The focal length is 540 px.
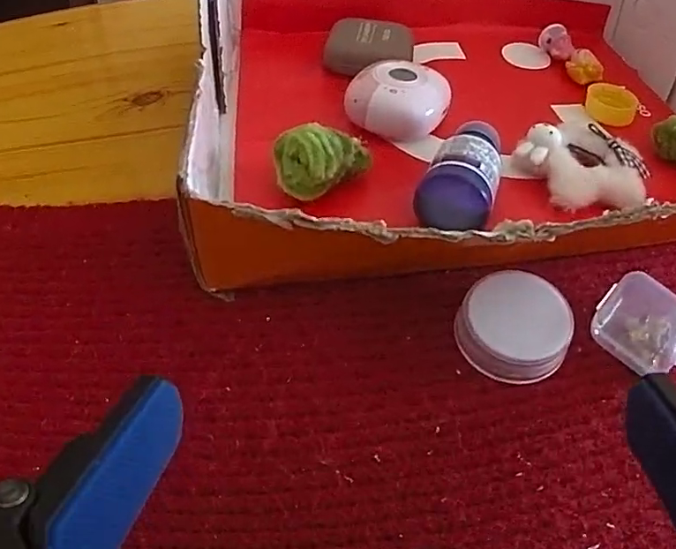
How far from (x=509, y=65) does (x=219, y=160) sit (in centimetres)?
18.4

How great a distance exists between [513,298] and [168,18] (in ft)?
1.009

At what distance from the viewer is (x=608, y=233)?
0.177m

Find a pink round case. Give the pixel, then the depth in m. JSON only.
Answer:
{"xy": [398, 90], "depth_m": 0.219}

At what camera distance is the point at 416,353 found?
16.7 centimetres

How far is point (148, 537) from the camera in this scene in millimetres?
128

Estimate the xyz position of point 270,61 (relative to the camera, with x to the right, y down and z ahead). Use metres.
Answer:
(-0.039, -0.115, 0.277)

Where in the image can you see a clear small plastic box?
(644,321)

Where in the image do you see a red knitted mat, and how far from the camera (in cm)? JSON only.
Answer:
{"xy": [313, 493], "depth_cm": 13.9}

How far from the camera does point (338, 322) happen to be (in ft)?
0.573

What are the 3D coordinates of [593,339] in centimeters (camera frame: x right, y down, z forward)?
(8.6, 2.4, 16.9)

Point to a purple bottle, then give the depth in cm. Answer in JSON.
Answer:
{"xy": [457, 179], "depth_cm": 17.1}

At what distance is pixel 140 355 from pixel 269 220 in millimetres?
64

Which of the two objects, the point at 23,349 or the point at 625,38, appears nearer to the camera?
the point at 23,349

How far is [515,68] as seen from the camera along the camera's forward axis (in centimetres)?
28.9

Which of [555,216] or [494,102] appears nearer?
[555,216]

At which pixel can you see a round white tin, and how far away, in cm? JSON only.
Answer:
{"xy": [514, 324], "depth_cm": 16.2}

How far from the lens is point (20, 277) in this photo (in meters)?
0.182

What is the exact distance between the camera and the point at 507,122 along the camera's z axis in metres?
0.251

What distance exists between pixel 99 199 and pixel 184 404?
108 mm

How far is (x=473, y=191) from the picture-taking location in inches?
6.71

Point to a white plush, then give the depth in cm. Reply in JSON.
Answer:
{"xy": [582, 172], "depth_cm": 20.0}
